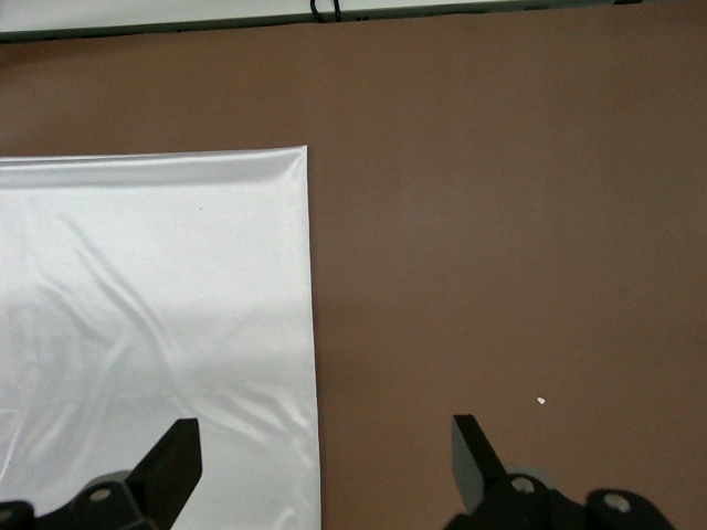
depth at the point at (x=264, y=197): 57.1 centimeters
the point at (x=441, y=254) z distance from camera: 56.8 centimeters
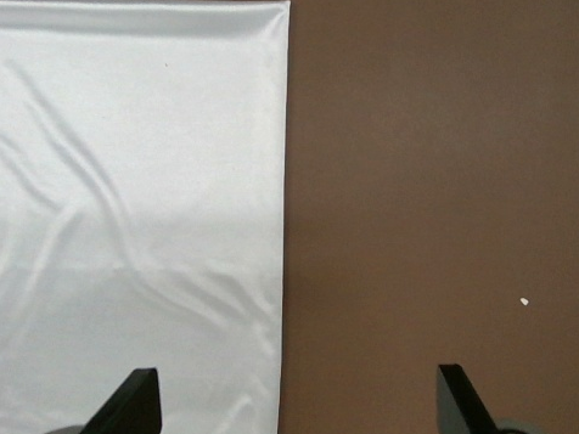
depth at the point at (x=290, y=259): 58.5 centimeters
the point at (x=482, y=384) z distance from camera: 57.7 centimeters
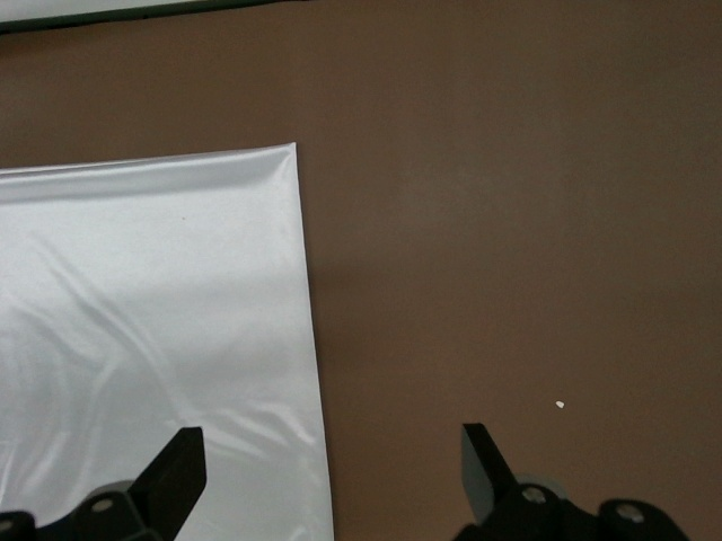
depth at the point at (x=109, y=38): 52.0 centimeters
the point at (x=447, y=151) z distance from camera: 52.4 centimeters
